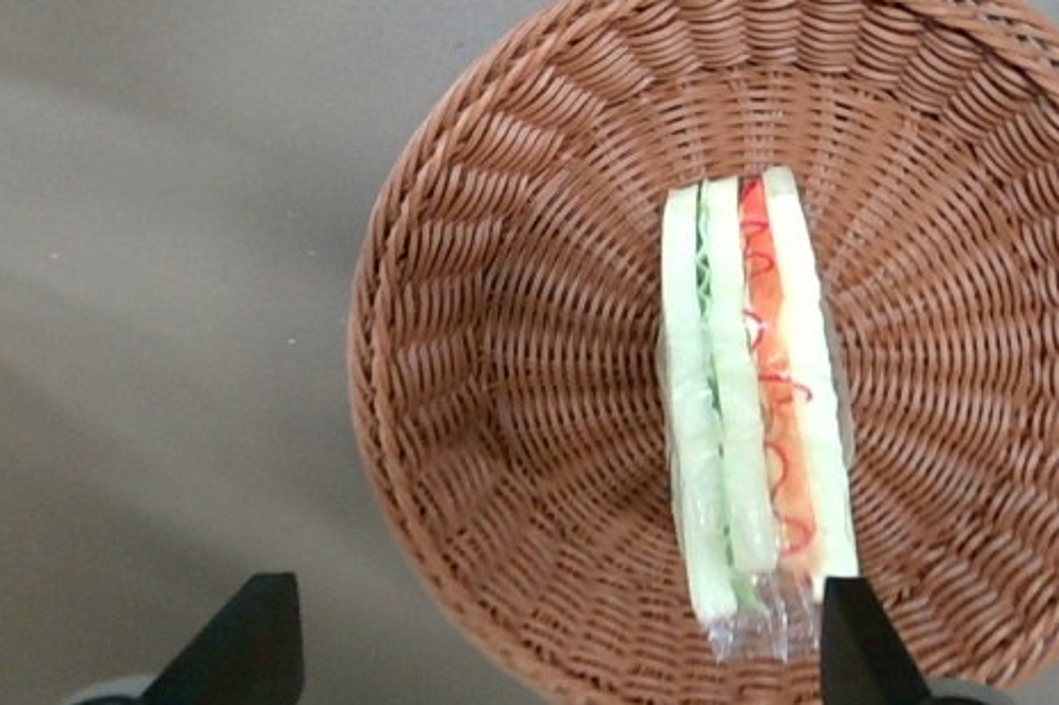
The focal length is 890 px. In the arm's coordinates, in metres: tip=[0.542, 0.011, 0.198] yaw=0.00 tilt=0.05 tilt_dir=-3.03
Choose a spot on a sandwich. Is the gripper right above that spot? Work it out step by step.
Sandwich: pixel (754, 398)
Where the gripper would land: (625, 358)
Gap right in the picture: about 0.044 m
Gap up in the picture: about 0.006 m (measured parallel to the ground, though from here the point appears below the landing spot)
Picture right, in the arm's axes = (cos(yaw), sin(yaw)) = (cos(0.00), sin(0.00)) = (1.000, 0.000)
Picture up, in the arm's axes = (-sin(yaw), cos(yaw)) = (0.000, 1.000)
Move = gap right * picture right + gap up * picture up = 0.044 * (1.000, 0.000) + 0.006 * (0.000, 1.000) = (0.044, 0.006) m
Target = tip + move = (0.542, 0.011) + (0.044, 0.006) = (0.586, 0.017) m
Distance to move = sqrt(0.044^2 + 0.006^2) = 0.044 m
Lined up (within 0.02 m)? 0.044 >= 0.02, so no
